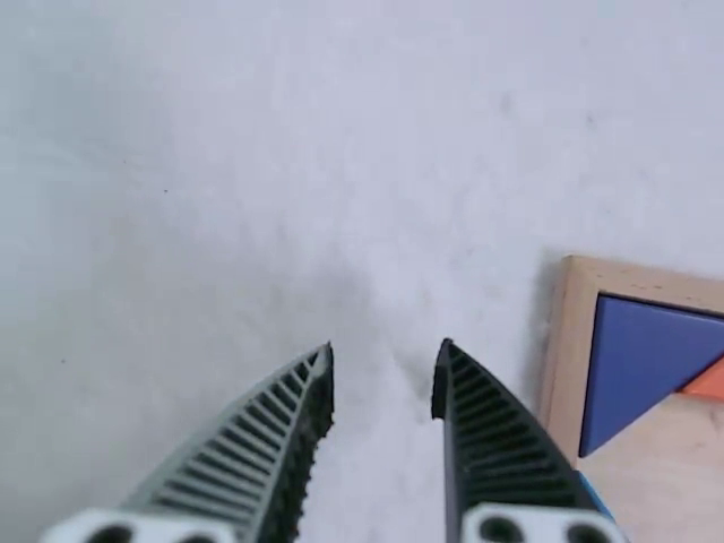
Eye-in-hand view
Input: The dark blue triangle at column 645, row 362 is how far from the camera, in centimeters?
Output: 15
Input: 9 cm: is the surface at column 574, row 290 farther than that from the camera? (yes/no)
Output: yes
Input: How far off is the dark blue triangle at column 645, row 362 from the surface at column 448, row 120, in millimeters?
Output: 90
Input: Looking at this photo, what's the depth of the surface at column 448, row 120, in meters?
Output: 0.16
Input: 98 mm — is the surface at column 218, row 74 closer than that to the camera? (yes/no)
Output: no
